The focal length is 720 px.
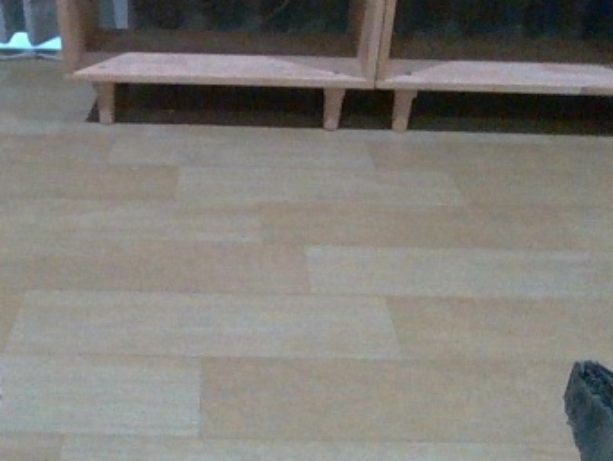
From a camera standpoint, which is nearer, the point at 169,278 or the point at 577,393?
the point at 577,393

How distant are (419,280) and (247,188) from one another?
13.66 inches

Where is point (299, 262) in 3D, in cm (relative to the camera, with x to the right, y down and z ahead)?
(-1.2, 4.5, 103.8)

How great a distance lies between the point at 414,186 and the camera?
1.265m

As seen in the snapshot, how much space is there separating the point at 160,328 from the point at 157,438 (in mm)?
177

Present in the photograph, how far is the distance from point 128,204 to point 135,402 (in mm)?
436

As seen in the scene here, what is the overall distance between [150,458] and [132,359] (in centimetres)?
15.1

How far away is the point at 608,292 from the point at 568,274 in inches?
2.23

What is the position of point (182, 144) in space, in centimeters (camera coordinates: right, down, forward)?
(-23.5, -16.1, 134.1)

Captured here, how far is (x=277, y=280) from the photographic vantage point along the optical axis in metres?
0.995

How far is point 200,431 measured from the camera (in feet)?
2.475

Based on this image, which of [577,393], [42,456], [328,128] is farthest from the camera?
[328,128]

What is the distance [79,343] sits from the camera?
85.0cm

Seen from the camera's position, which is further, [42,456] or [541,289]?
[541,289]

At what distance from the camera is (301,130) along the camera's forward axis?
56.56 inches

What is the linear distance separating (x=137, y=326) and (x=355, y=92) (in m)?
0.912

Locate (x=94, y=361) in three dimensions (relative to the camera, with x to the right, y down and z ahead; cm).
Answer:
(-25.1, 15.4, 82.6)

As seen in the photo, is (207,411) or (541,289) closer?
(207,411)

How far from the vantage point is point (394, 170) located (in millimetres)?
1315

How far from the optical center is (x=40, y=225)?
3.469 feet

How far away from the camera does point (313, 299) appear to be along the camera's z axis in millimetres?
967

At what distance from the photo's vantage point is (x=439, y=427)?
0.797m

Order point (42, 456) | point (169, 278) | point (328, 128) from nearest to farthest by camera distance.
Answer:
point (42, 456)
point (169, 278)
point (328, 128)
